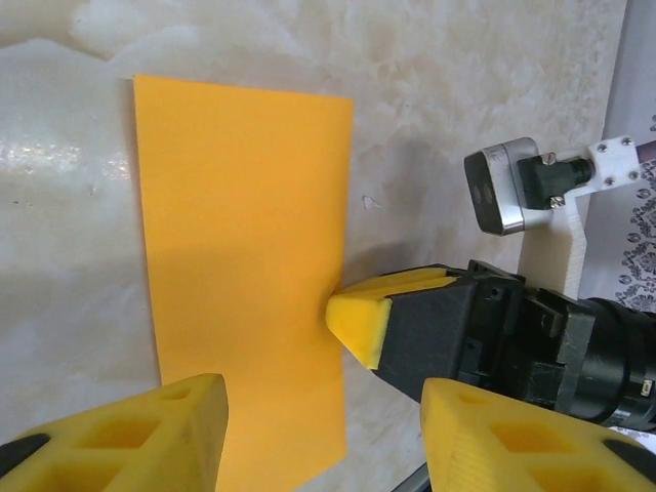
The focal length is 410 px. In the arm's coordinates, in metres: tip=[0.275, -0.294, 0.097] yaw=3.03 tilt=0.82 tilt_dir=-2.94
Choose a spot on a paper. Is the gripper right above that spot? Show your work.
Paper: at (242, 236)
Going straight down, the gripper lands at: (167, 306)
Offset right in the image: about 0.034 m
Offset up in the image: about 0.022 m
Image right, in the arm's axes = (cos(yaw), sin(yaw)) = (cos(3.03), sin(3.03)) = (-0.994, 0.111)
Image up, in the arm's axes = (-sin(yaw), cos(yaw)) = (-0.111, -0.994)
Move = offset right * image right + offset up * image up = 0.034 * (-0.994, 0.111) + 0.022 * (-0.111, -0.994) = (-0.036, -0.018) m
Goal = tip + move = (0.275, -0.294) + (-0.036, -0.018) = (0.239, -0.312) m
Length of the move = sqrt((-0.036)^2 + (-0.018)^2) = 0.040 m
Lined up (within 0.02 m)? 0.040 >= 0.02, so no
